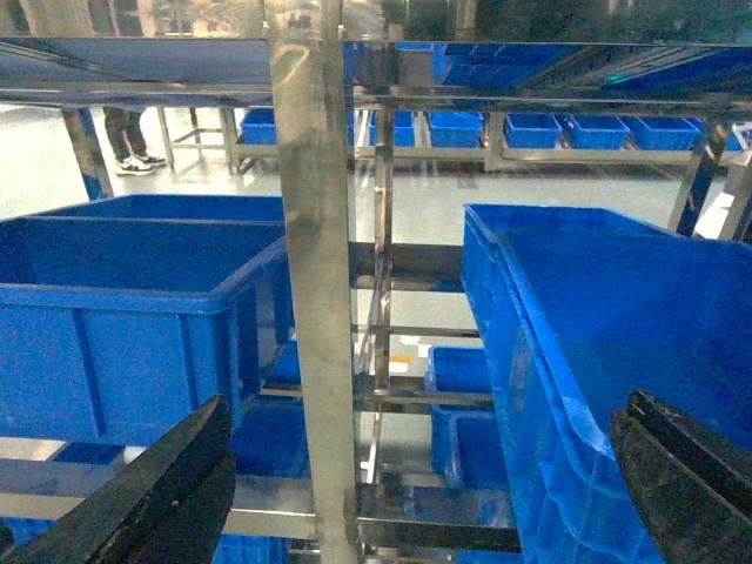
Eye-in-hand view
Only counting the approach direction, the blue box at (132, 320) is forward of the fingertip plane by 28.6 cm.
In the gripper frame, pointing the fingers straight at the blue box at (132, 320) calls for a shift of 23.8 cm left and 16.9 cm down.
